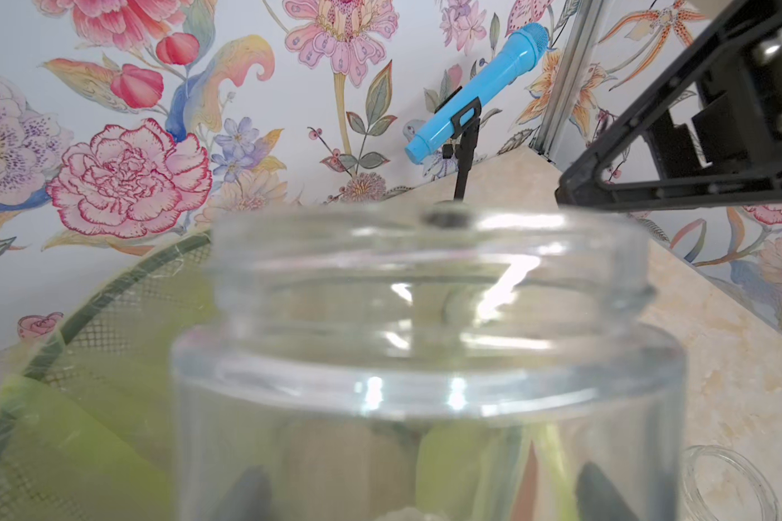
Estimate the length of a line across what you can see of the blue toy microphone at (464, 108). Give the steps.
Real size ≈ 23.9 cm
Edge pixels: (412, 161), (545, 28)
Size in the image = √((545 − 412)² + (161 − 28)²) = 188 px
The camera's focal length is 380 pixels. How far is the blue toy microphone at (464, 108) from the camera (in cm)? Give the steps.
Depth = focal length × real size ÷ size in the image = 380 × 23.9 ÷ 188 = 48.3 cm
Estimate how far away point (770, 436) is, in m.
0.481
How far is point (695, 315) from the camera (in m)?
0.590
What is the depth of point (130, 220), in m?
0.445
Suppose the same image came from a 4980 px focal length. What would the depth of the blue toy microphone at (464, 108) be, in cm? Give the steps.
Depth = focal length × real size ÷ size in the image = 4980 × 23.9 ÷ 188 = 633.1 cm
